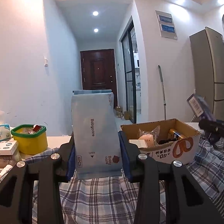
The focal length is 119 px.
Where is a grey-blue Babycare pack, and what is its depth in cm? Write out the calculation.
Location: (95, 127)
Endpoints: (73, 135), (117, 131)
Span in the image = √((117 - 73)² + (135 - 131)²) = 44 px
Real span ≈ 3.8 cm
Depth = focal length × real span / span in the image = 119 × 3.8 / 44 = 10.3 cm
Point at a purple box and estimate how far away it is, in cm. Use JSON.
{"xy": [198, 106], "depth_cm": 14.7}
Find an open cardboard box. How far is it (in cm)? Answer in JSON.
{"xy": [167, 146], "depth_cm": 22.8}
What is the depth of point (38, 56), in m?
1.039
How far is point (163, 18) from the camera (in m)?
1.330
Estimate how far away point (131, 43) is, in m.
2.332
